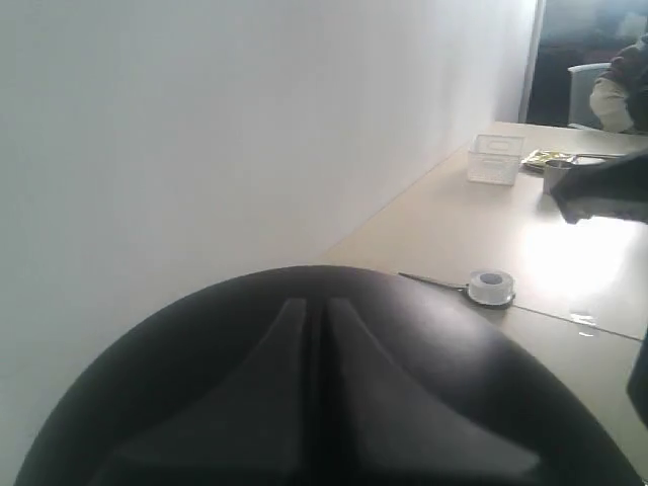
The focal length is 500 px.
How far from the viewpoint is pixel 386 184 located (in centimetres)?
117.9

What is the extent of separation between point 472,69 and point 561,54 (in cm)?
114.5

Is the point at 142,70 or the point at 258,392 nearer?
the point at 258,392

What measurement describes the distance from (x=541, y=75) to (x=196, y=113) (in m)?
2.11

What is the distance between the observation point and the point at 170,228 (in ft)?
2.05

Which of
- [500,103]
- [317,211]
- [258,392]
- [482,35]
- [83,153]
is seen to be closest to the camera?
[258,392]

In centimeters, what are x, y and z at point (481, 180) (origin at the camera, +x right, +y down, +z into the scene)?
(43.7, -11.0, 136.8)

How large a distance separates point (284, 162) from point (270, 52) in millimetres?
172

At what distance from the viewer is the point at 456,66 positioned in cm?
140.4

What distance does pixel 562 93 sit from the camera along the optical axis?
2.32 meters

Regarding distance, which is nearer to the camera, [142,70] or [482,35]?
[142,70]

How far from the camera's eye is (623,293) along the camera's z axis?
84.5 centimetres

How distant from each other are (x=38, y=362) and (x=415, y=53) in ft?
3.16

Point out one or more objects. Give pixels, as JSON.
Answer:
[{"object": "clear plastic box", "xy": [496, 158]}]

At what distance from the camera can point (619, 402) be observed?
629 millimetres

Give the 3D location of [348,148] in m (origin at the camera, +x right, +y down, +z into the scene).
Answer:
(0.053, -0.143, 0.978)

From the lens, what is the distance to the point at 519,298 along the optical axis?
84.9 cm

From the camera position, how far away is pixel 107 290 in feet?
1.86
